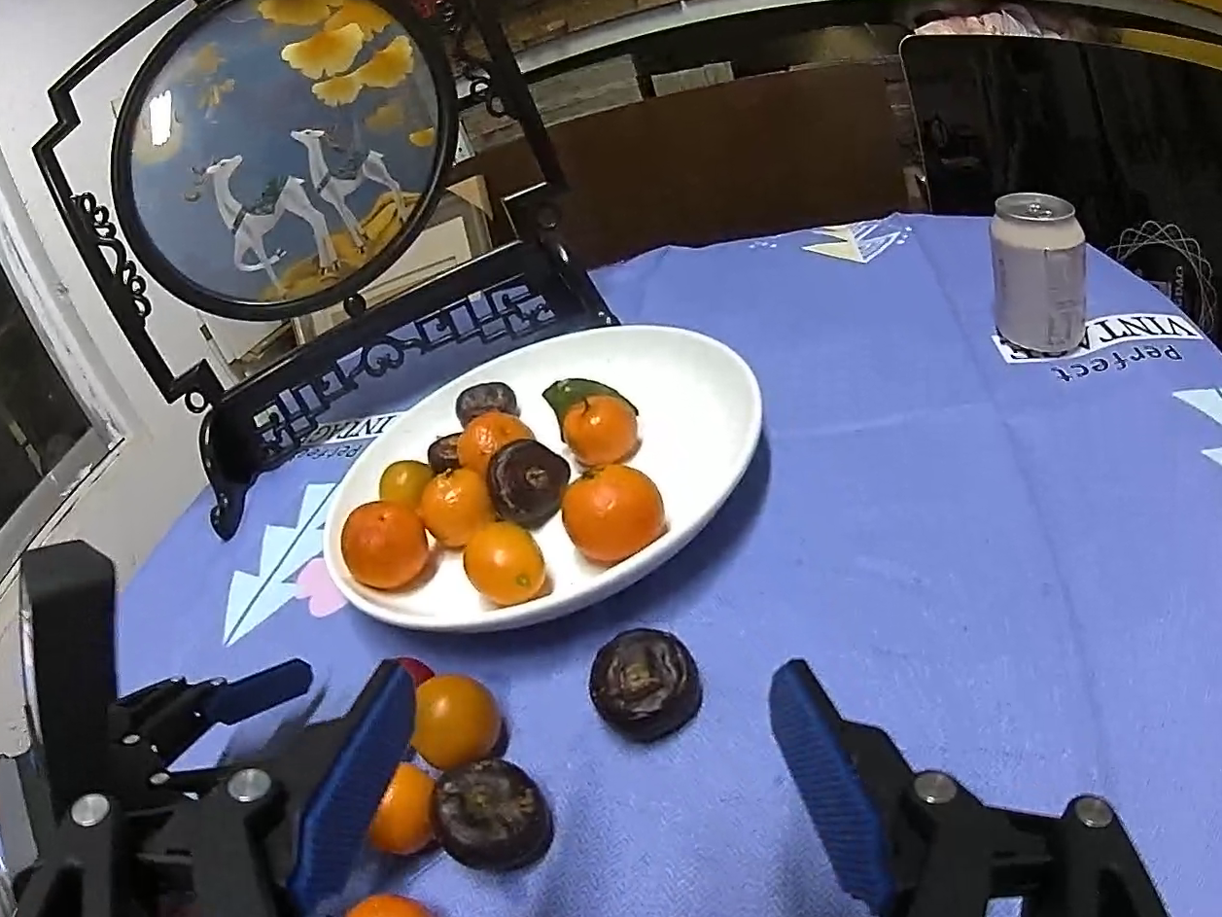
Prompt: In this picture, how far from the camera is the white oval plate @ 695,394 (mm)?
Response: Approximately 342 millimeters.

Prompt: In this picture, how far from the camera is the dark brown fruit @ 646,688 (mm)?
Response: Approximately 202 millimeters.

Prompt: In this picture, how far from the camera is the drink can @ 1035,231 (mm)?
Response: Approximately 239 millimeters.

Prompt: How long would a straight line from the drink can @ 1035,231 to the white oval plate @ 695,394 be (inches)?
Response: ~9.2 inches

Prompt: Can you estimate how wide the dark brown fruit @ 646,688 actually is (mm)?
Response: Probably around 39 millimeters.

